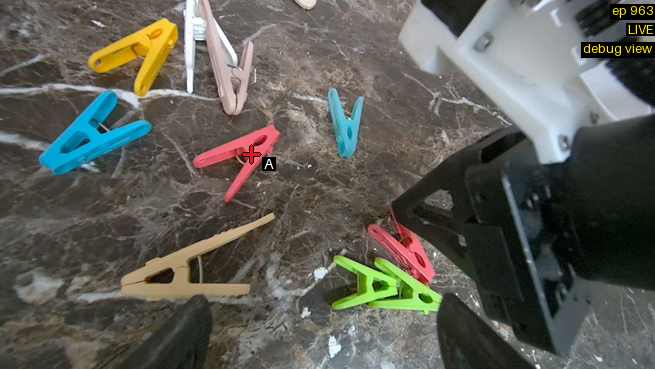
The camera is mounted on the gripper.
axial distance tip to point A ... 86 mm
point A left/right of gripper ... left
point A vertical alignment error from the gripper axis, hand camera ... up by 20 mm
